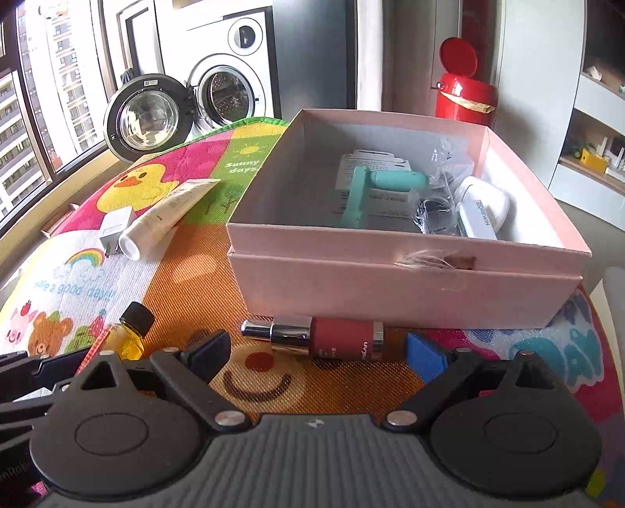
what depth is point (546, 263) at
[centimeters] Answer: approx. 11.5cm
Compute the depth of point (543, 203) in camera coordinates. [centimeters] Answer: approx. 15.6cm
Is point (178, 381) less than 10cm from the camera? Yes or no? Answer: yes
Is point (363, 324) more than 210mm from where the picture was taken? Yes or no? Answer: no
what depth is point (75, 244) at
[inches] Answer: approx. 9.1in
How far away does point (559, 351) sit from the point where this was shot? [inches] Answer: approx. 5.4in
